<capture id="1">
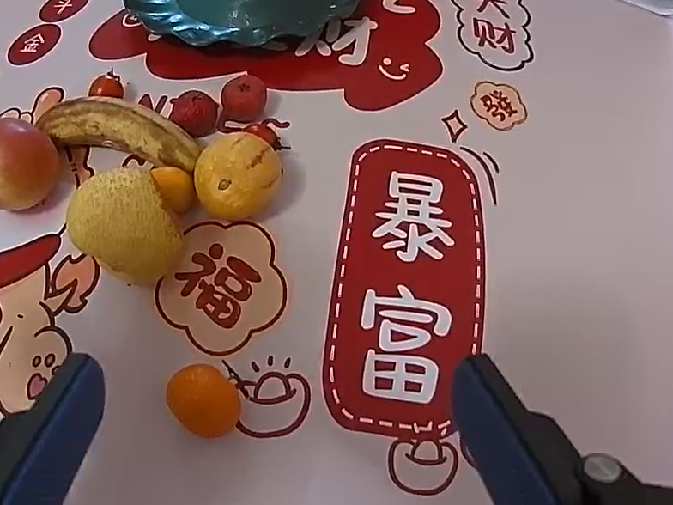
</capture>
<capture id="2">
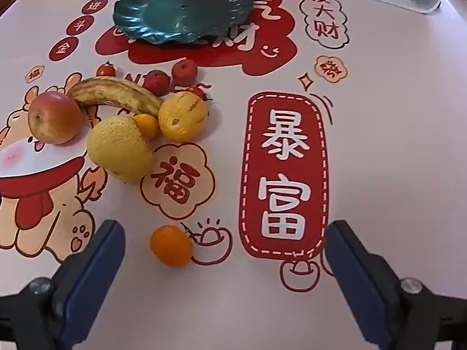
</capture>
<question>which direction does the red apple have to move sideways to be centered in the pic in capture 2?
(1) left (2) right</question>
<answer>(2)</answer>
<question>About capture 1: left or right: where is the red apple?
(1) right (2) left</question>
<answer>(2)</answer>
